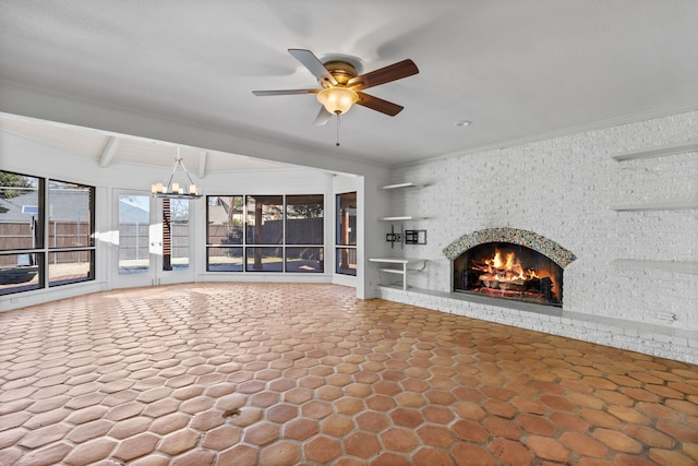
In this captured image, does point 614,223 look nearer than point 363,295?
Yes

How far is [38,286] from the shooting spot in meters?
5.31

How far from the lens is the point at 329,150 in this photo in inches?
193

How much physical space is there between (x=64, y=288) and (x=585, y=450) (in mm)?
7634

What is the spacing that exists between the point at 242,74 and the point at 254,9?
822 millimetres

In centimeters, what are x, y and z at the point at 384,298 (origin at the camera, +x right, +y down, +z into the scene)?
(66, 121, 573)

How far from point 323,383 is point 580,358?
2.57 meters

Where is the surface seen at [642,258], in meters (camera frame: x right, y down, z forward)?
(3.31, 0.28, 3.49)

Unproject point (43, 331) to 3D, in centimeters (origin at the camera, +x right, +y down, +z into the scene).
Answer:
(-379, 122, 384)

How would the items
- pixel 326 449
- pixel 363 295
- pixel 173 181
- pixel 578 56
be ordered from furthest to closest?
pixel 173 181
pixel 363 295
pixel 578 56
pixel 326 449

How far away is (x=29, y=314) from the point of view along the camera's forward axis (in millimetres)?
4586

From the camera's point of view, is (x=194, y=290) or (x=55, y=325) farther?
(x=194, y=290)

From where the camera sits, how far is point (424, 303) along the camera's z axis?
16.9ft

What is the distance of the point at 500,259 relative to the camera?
4922mm

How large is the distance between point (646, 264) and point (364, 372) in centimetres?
313

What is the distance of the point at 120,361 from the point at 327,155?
3.75 metres

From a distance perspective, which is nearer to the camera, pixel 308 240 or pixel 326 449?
pixel 326 449

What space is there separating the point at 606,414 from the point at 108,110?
5.03 m

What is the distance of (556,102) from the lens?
10.3ft

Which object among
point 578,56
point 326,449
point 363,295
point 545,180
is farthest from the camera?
point 363,295

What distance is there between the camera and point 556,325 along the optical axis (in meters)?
3.81

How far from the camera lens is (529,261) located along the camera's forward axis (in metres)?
4.59

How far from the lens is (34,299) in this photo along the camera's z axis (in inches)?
204
